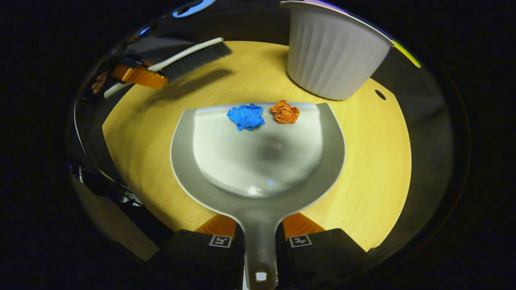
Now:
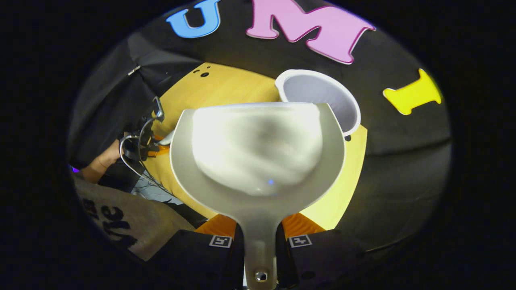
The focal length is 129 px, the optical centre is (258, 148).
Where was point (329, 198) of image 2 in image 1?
hidden
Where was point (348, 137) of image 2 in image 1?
hidden
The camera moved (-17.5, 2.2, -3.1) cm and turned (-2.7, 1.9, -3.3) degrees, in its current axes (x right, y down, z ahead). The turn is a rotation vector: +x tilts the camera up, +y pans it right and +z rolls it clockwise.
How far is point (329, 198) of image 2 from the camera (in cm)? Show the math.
Same point in image 1: hidden, so can't triangulate
Depth ≈ 37.9 cm
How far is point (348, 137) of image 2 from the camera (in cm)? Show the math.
Same point in image 1: hidden, so can't triangulate
Depth ≈ 46.1 cm
